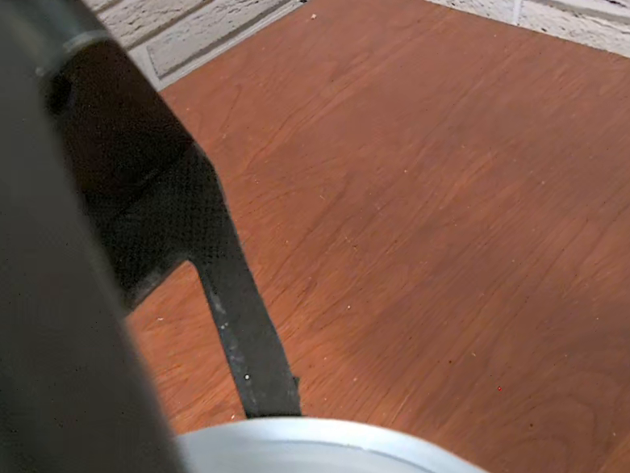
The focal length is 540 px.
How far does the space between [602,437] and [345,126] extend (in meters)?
0.31

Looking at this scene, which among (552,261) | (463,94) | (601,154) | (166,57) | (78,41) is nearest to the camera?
(78,41)

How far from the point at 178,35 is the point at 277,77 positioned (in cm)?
18.2

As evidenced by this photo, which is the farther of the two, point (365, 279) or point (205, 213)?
point (365, 279)

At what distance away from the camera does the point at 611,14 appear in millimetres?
514

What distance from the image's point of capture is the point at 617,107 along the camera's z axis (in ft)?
1.48

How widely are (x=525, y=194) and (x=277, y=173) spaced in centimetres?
19.3

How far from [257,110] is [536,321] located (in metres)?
0.33

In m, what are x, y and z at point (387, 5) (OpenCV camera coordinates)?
(0.078, -0.235, 0.640)

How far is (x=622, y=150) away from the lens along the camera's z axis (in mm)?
415

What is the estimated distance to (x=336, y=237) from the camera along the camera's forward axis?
0.40 meters

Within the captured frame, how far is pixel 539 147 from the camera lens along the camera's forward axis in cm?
43.2

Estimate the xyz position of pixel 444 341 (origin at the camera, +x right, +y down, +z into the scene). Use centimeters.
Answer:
(7.6, 6.0, 32.3)

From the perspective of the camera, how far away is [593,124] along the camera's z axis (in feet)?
1.44

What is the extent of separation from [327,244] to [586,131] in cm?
21.6

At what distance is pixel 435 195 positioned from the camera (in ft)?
1.35

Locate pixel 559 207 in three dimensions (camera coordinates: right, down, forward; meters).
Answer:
(0.165, -0.016, 0.384)

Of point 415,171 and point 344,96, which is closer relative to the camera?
point 415,171

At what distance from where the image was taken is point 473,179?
41.9 cm

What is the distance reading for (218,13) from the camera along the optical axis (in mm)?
707

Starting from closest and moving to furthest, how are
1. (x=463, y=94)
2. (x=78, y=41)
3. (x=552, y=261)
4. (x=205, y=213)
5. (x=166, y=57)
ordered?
(x=78, y=41) < (x=205, y=213) < (x=552, y=261) < (x=463, y=94) < (x=166, y=57)

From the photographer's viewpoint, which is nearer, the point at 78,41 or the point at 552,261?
the point at 78,41

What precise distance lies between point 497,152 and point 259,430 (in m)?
0.39
